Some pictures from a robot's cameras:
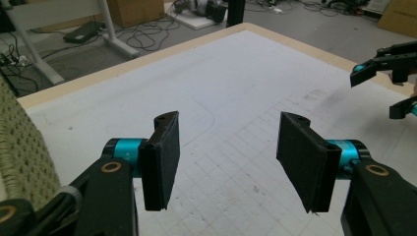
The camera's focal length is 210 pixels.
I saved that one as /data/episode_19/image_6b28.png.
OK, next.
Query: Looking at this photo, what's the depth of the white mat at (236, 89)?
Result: 41.1 cm or so.
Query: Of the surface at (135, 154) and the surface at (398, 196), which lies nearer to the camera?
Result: Pretty sure it's the surface at (398, 196).
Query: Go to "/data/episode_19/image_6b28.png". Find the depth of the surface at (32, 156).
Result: 19.5 cm from the camera.
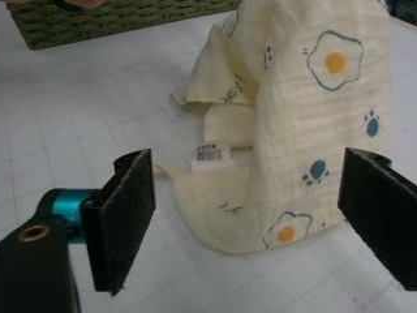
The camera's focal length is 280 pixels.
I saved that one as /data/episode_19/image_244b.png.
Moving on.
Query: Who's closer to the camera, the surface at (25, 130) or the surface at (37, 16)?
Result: The surface at (25, 130) is nearer.
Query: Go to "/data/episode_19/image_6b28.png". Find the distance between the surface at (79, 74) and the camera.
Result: About 154.7 cm.
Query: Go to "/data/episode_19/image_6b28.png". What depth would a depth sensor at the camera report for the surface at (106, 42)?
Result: About 192.4 cm from the camera.
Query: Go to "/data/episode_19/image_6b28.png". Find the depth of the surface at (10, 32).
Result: I'd say 197.3 cm.
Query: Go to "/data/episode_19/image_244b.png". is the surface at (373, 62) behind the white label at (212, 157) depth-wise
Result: no
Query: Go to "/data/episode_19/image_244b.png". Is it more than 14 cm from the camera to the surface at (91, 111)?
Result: yes
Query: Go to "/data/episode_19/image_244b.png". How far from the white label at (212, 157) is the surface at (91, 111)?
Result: Straight line: 11.7 cm.
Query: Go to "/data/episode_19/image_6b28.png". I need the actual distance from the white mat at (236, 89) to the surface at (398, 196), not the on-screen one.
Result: Somewhere around 36.4 cm.
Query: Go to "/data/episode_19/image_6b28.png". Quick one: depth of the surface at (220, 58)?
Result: Close to 49.6 cm.
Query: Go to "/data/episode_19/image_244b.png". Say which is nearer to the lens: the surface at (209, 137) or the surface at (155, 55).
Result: The surface at (209, 137) is closer.
